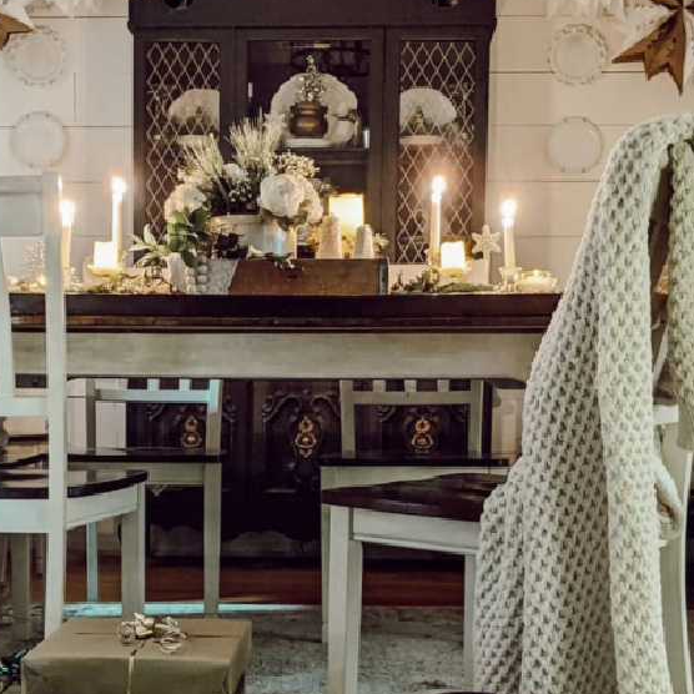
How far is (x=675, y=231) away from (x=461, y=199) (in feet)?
9.38

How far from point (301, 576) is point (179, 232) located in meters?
1.60

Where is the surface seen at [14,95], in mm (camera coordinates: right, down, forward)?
(-1181, -889, 4472)

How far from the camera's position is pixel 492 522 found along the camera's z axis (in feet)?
5.42

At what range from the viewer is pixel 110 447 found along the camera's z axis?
438cm

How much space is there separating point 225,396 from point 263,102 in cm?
101

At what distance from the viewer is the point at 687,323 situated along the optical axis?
1.49 meters

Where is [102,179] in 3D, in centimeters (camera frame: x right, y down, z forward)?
(-87, -59, 447)

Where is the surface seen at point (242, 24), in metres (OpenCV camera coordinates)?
(-0.35, -1.06, 4.21)

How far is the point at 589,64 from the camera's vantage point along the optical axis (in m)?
4.47

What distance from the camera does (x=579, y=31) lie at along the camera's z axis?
4.47 m

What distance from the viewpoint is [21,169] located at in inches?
176

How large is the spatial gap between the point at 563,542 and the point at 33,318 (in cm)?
103

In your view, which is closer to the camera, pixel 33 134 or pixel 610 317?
pixel 610 317

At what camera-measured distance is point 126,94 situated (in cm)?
449

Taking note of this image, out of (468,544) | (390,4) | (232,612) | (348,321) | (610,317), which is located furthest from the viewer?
(390,4)

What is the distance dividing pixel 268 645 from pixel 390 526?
3.23 feet

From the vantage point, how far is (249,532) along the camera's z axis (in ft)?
13.5

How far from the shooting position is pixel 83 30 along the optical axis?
4462 mm

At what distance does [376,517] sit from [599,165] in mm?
2897

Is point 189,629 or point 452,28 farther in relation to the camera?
point 452,28

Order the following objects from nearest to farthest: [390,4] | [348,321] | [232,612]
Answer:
[348,321] → [232,612] → [390,4]

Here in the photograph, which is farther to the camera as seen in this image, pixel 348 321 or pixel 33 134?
pixel 33 134
